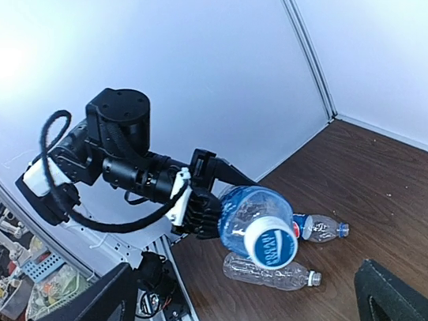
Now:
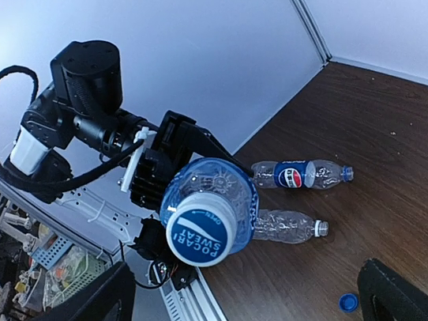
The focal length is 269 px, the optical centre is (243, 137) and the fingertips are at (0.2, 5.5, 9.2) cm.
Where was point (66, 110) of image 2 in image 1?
[96, 150]
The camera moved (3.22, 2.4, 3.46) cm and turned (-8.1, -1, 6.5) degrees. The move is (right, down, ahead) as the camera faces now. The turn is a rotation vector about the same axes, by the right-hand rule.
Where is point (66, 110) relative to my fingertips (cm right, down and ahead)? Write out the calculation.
In image 1: (96, 150)
Lens distortion: too large to triangulate
Depth ~ 24.9 cm
Right of the camera ~ -19.3 cm
Down from the camera ~ -3.0 cm
Offset = (right, down, depth) - fingertips = (-19.3, -3.0, 24.9) - (0.2, 5.5, 9.2) = (-19.5, -8.5, 15.7) cm
Between the fingers? no
